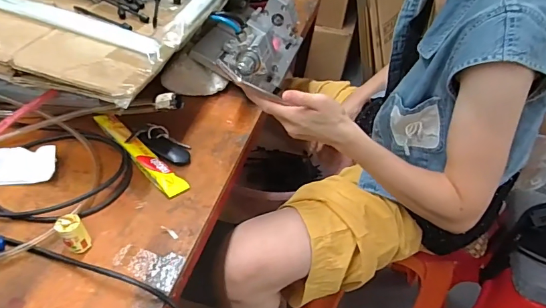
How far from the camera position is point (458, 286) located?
1.293 m

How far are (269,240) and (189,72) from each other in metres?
0.309

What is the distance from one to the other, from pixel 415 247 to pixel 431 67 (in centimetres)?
32.9

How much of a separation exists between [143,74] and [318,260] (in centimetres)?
37.4

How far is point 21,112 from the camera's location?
0.597 meters

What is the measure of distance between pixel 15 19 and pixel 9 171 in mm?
208

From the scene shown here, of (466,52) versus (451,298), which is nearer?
(466,52)

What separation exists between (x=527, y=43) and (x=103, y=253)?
1.787 feet

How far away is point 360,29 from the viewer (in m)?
2.245

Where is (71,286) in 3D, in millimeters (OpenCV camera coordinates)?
(-205, 135, 434)

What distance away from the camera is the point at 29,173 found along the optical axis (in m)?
0.526

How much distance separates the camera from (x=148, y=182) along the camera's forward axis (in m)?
0.557

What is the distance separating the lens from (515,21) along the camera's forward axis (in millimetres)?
508

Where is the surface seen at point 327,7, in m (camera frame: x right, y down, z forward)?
(0.277, -0.742, 2.160)

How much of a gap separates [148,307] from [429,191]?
0.395 m

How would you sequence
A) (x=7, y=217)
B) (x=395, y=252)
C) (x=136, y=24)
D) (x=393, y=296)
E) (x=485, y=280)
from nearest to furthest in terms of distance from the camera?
(x=7, y=217), (x=136, y=24), (x=395, y=252), (x=485, y=280), (x=393, y=296)

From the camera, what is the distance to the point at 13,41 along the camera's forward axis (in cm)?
53.7

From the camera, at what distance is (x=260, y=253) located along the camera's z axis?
1.965 ft

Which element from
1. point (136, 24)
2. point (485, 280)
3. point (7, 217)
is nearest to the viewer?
point (7, 217)

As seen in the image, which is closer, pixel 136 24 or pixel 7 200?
pixel 7 200

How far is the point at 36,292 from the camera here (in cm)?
42.5

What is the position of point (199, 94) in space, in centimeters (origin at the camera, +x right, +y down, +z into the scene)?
(-12.6, -10.1, 72.6)

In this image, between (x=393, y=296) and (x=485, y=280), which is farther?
(x=393, y=296)
